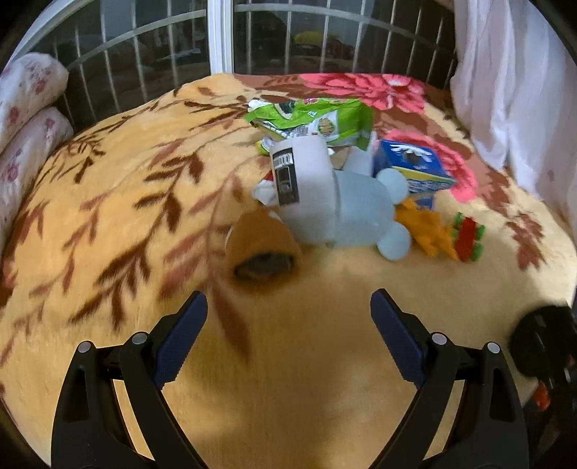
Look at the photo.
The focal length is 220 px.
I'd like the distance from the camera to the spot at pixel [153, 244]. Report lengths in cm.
16.4 cm.
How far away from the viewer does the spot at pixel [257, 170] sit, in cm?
22.7 cm.
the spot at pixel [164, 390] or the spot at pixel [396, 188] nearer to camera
The spot at pixel [164, 390].
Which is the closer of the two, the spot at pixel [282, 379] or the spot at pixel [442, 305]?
The spot at pixel [282, 379].
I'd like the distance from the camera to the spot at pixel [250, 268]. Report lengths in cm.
13.4 cm.
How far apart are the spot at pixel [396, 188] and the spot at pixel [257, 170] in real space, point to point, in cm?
14.0 cm.
